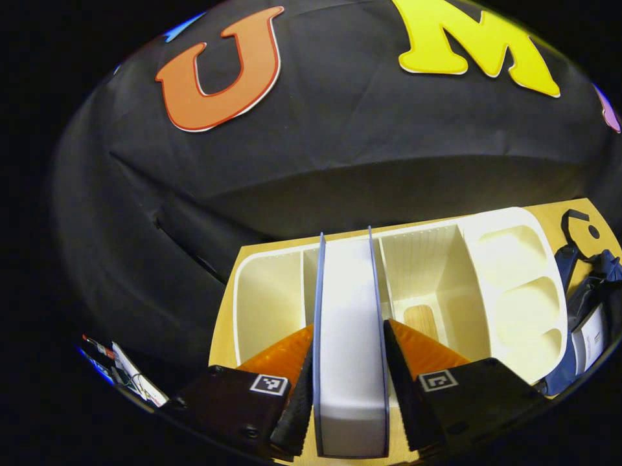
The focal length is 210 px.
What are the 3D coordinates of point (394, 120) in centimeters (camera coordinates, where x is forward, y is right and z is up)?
(25.0, 11.7, 19.7)

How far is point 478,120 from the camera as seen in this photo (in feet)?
0.646

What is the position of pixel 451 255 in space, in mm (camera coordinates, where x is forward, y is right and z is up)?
(189, 155, -29)

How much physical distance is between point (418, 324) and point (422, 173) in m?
0.283

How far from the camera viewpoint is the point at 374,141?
283mm

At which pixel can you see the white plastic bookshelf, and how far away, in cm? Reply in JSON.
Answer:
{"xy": [506, 272], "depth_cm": 12.5}

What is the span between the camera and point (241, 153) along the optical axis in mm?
338

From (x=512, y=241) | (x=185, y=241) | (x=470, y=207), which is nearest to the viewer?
(x=512, y=241)

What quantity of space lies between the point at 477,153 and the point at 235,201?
48.7 cm

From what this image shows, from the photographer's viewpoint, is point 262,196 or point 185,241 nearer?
point 262,196

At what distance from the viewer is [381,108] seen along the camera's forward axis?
241mm

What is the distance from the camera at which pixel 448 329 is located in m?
0.216

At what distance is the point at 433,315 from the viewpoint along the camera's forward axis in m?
0.249

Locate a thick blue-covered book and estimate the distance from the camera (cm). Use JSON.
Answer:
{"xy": [351, 336], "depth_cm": 11.0}

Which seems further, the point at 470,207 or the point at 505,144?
the point at 470,207

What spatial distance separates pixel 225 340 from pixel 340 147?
1.467 feet

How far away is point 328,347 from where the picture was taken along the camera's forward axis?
10.7 cm

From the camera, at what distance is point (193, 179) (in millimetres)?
396

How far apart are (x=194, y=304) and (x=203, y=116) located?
649mm
